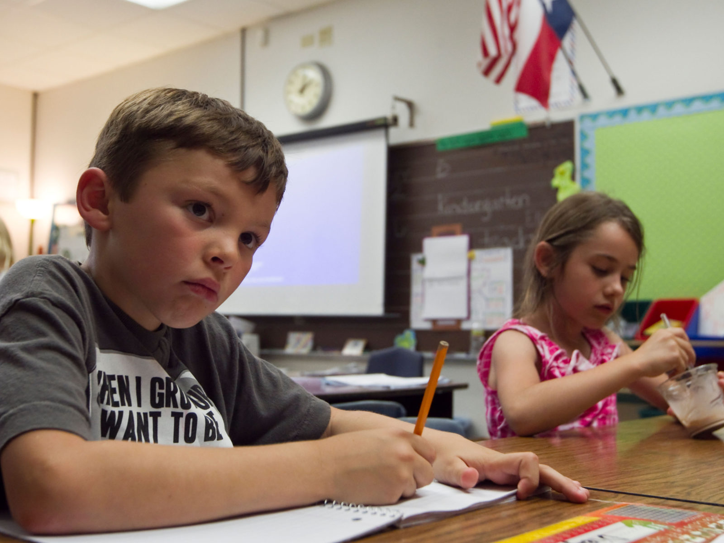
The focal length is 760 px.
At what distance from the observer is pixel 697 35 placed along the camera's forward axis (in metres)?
3.66

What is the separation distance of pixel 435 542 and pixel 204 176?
427 millimetres

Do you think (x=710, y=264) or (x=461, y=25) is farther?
(x=461, y=25)

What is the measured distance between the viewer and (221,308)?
586 cm

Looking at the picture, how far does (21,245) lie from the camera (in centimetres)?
703

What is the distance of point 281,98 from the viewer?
17.7ft

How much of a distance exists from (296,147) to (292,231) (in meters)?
0.57

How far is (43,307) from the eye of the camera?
681 millimetres

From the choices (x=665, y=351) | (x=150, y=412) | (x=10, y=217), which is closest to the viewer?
(x=150, y=412)

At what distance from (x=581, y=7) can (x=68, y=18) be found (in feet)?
11.4

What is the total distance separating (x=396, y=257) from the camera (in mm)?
4764

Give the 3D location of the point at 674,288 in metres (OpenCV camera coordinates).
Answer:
(1.48, 0.08, 3.66)

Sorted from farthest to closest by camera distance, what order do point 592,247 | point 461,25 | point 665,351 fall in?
point 461,25, point 592,247, point 665,351

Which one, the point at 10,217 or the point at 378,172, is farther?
the point at 10,217

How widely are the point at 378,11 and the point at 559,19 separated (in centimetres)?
146

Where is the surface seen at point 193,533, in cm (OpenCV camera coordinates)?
(-13, 20, 58)

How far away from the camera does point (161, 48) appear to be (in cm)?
593

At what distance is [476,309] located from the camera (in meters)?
4.39

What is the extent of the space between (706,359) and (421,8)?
2.63 m

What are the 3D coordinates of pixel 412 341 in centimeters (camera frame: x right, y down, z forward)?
(31, 42, 461)

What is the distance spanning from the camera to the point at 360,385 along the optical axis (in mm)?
2472

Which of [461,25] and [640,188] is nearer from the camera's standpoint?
[640,188]

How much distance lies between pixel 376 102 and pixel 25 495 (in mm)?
4505
